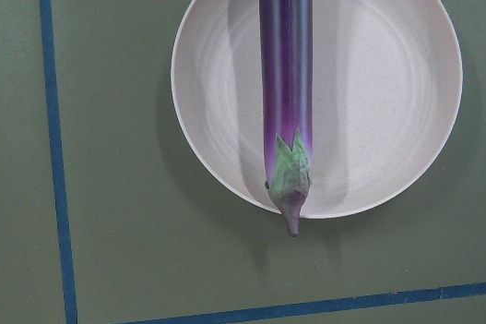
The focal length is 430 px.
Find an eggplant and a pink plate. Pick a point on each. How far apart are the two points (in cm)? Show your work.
Eggplant: pixel (285, 83), depth ≈ 32.5 cm
Pink plate: pixel (387, 102), depth ≈ 36.0 cm
Gap in the image plane ≈ 8.6 cm
Depth gap = 36.0 - 32.5 = 3.5 cm
Total distance = sqrt(gap in the image plane^2 + depth gap^2) = sqrt(8.6^2 + 3.5^2) = 9.3 cm
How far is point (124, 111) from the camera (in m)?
0.364
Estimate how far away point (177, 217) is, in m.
0.361
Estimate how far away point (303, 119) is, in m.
0.327
